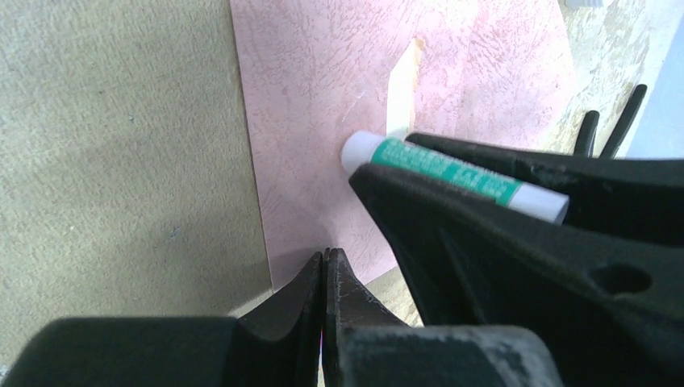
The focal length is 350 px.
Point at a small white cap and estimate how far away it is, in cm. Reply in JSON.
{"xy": [362, 144], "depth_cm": 12.8}
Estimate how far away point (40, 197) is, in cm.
8.2
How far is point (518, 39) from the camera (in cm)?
18.3
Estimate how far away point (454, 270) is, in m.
0.102
